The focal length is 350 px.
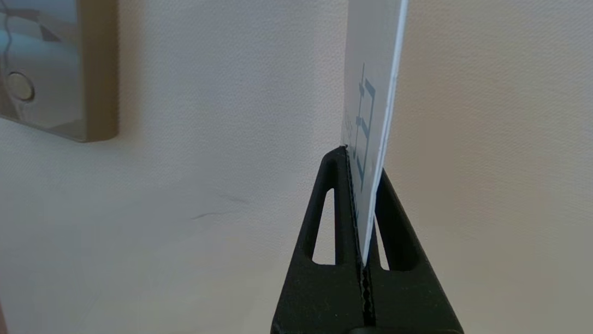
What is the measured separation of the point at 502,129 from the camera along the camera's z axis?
155 millimetres

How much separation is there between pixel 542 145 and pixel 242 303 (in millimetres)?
191

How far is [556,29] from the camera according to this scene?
138 millimetres

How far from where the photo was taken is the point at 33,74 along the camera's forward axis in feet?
0.59

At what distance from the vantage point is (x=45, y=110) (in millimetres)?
187

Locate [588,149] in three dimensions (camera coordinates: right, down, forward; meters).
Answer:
(0.132, -0.008, 0.151)

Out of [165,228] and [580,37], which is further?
[165,228]

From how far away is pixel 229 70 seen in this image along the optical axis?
17.3cm

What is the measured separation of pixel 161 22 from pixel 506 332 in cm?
24.9

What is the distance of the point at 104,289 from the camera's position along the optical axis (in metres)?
0.26

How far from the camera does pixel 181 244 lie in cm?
21.9

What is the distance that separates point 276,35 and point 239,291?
6.04 inches

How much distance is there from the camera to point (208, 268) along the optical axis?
221 millimetres

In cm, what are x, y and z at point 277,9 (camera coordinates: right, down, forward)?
(-0.9, -7.0, 15.9)

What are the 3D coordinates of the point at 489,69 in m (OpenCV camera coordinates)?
(0.083, -0.042, 0.148)

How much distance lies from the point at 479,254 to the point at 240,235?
0.434 feet

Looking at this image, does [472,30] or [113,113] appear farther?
[113,113]

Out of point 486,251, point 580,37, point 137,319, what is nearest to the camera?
point 580,37

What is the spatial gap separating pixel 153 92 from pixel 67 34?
0.04 m

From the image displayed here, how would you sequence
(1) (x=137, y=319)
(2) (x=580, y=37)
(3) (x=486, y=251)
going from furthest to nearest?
1. (1) (x=137, y=319)
2. (3) (x=486, y=251)
3. (2) (x=580, y=37)

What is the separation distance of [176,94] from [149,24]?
33mm

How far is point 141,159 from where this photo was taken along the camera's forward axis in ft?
0.67

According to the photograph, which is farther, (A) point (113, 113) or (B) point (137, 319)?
(B) point (137, 319)
